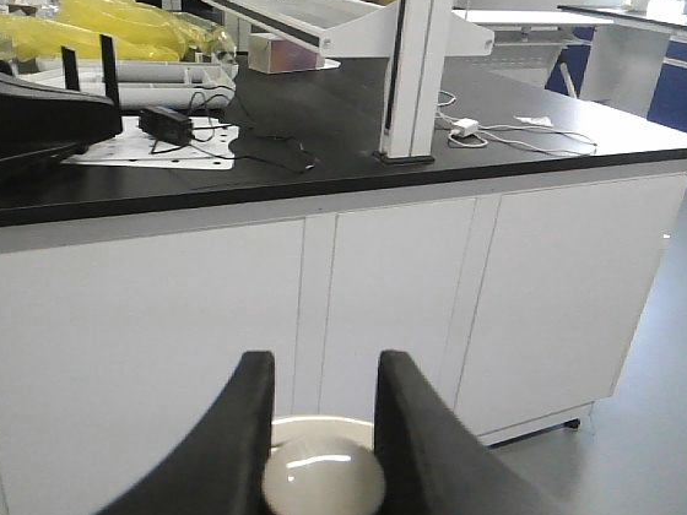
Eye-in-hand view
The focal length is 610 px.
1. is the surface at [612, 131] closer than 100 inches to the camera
yes
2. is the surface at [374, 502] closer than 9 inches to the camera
yes
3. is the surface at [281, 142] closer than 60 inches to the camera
yes
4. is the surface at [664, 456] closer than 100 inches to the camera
yes
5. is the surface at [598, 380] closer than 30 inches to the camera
no
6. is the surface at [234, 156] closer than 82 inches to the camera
yes
